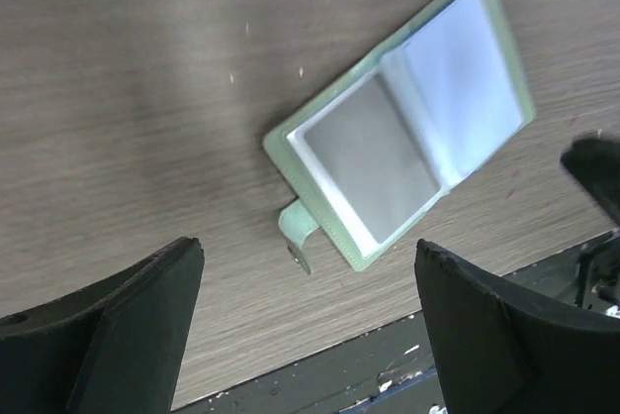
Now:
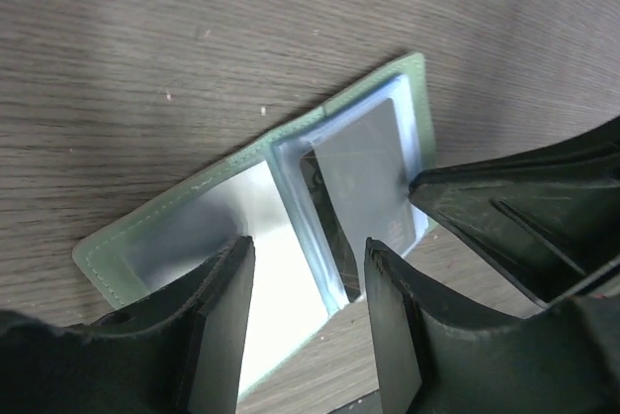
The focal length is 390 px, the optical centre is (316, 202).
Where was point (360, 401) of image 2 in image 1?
hidden
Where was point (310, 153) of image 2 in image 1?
moved
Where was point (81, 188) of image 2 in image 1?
[193, 151]
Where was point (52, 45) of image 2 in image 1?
[158, 64]
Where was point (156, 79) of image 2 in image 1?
[222, 69]
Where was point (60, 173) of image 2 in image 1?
[179, 144]
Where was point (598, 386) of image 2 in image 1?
on the gripper
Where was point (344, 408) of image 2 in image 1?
hidden
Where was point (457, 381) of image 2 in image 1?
on the gripper
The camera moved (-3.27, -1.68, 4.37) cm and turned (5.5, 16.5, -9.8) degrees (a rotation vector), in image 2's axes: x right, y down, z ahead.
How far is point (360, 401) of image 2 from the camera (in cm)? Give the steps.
In image 1: hidden, so can't triangulate
Estimated depth ≈ 24.7 cm
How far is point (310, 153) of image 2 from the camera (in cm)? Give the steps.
In image 1: it moved, so can't triangulate
Estimated depth ≈ 15.5 cm
